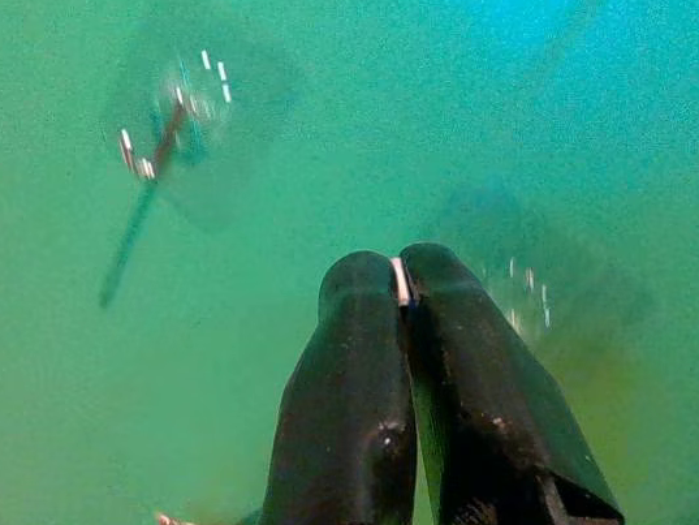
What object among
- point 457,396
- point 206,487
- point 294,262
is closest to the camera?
point 457,396

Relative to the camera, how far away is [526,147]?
13.1 centimetres

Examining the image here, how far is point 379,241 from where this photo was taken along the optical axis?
150mm

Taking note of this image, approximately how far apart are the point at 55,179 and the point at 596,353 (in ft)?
0.604

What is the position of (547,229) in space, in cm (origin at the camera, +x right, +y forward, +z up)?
(5.0, 13.3, 0.8)

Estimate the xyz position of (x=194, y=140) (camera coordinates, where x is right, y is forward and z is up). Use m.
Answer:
(-0.048, 0.164, 0.038)

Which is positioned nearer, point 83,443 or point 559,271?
point 559,271

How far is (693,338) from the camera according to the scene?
0.414ft

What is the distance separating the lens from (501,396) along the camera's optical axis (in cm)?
6.2

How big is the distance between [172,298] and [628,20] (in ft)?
0.507

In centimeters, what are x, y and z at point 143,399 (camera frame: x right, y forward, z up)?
(-7.4, 19.4, -4.9)

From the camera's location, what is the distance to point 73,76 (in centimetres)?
17.4

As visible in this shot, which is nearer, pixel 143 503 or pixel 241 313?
pixel 241 313

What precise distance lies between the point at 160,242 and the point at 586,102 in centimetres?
13.5

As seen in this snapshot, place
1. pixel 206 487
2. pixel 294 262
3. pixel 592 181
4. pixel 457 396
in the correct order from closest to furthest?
pixel 457 396
pixel 592 181
pixel 294 262
pixel 206 487

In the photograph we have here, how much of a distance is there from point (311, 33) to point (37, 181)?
118 mm

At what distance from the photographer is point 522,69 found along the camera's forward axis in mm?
128

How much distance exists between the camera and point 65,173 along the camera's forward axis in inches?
7.30

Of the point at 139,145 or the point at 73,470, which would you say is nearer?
the point at 139,145

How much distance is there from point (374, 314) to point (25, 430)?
211 millimetres

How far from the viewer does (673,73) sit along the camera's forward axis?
0.385 ft

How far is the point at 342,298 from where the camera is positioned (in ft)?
0.254

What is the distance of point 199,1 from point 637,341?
0.153 metres
